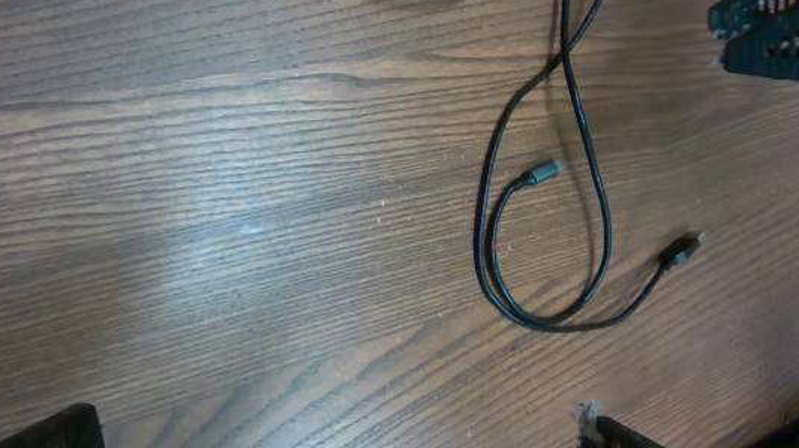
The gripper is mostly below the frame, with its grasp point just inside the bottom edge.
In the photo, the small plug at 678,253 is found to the right of the gripper.
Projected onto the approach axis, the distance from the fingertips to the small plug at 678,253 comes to 27 cm.
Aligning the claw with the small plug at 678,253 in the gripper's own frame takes 26 cm to the right and 9 cm down.
